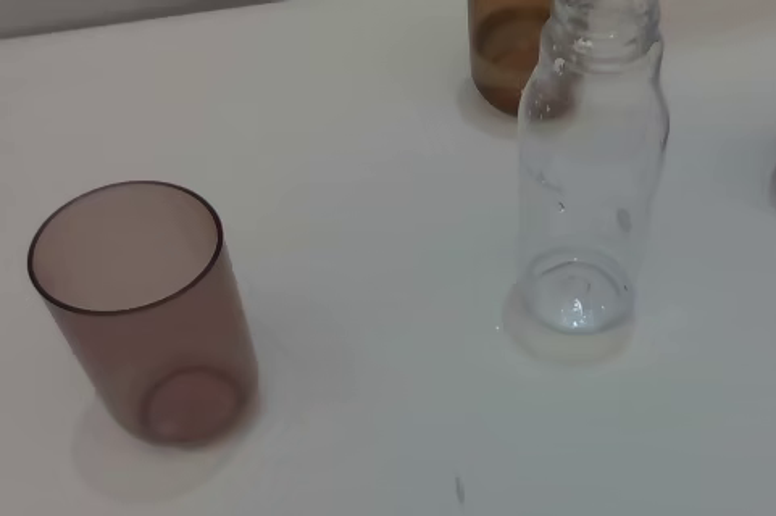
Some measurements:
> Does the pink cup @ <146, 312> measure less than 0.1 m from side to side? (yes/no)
yes
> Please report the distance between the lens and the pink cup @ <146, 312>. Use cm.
approx. 34.7 cm
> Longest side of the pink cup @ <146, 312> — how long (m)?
approx. 0.112 m
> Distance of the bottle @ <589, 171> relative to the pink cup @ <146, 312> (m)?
approx. 0.180 m
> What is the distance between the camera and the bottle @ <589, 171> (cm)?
approx. 40.1 cm
